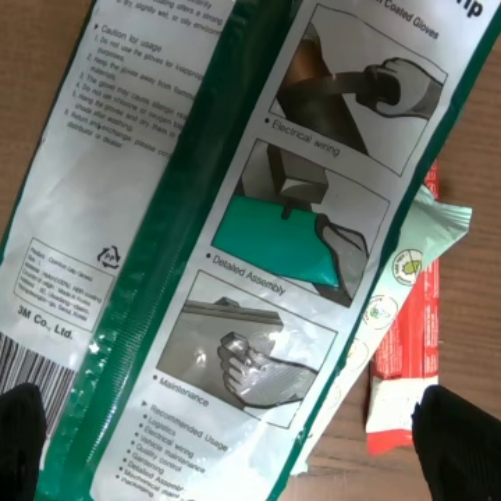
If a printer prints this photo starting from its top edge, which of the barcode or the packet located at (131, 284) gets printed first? The packet
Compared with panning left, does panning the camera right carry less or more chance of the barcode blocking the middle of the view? Less
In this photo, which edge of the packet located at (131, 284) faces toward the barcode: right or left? Left
